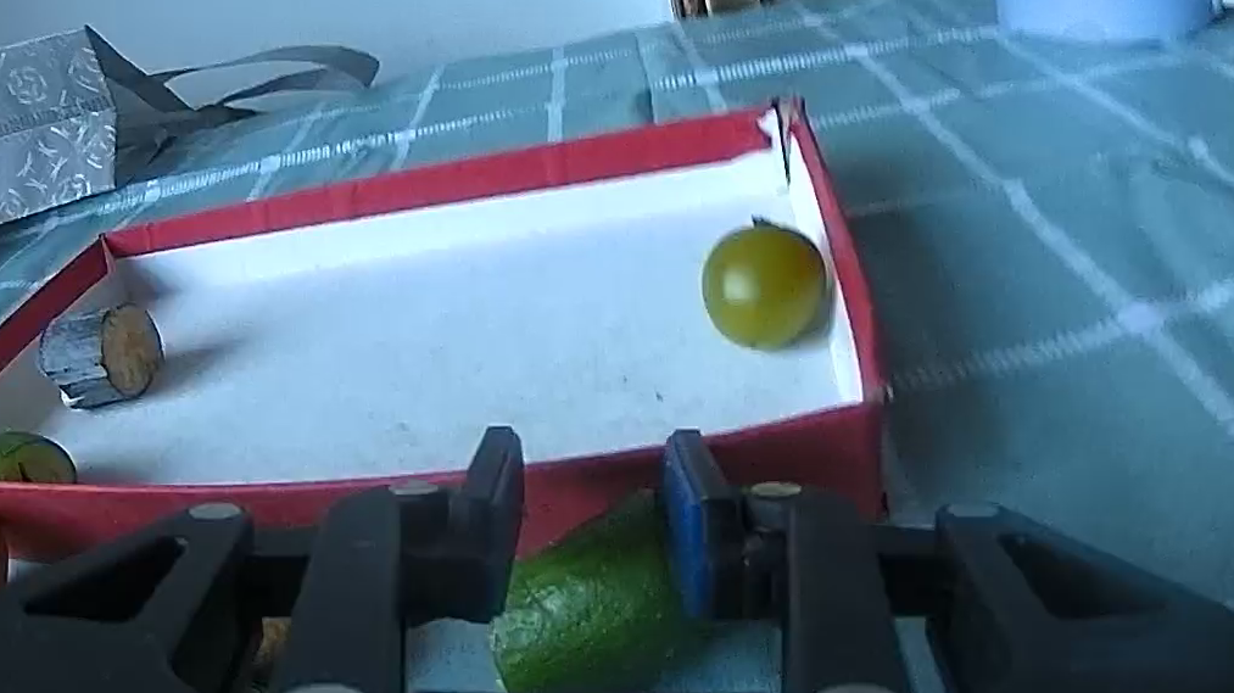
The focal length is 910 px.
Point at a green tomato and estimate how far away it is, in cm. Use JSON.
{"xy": [764, 286], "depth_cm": 24.5}
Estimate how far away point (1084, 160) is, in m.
0.328
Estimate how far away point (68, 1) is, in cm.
78.1
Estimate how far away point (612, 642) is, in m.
0.129
